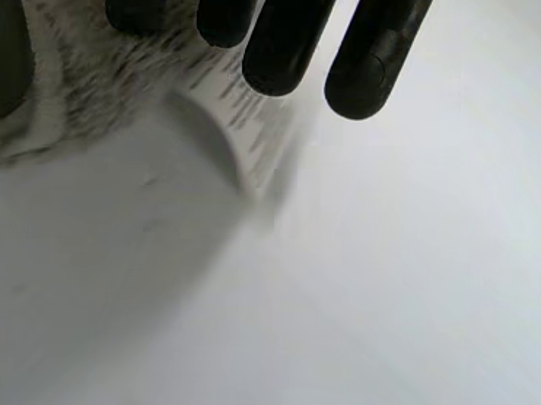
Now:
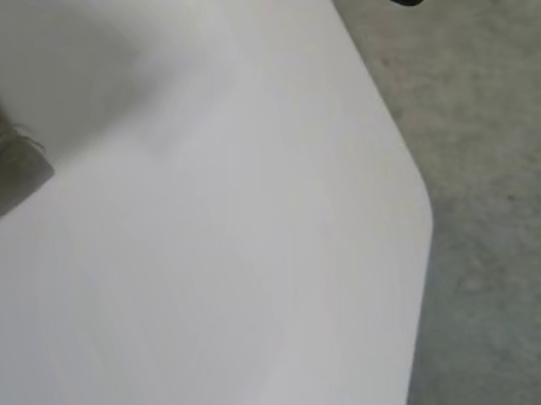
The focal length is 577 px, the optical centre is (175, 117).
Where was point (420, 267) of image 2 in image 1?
out of view
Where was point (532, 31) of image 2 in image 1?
out of view
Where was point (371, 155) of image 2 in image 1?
out of view
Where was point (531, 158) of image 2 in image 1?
out of view
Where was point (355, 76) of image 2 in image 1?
out of view
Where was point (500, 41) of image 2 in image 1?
out of view
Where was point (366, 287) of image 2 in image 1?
out of view
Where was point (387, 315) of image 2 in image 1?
out of view
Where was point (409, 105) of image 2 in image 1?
out of view
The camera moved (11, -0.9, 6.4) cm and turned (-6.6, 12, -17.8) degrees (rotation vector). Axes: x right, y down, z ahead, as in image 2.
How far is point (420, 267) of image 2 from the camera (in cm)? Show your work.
In image 1: out of view, so can't triangulate
Depth by eye ≈ 48.7 cm
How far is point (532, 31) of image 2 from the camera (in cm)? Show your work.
In image 1: out of view, so can't triangulate
Depth by eye ≈ 48.9 cm
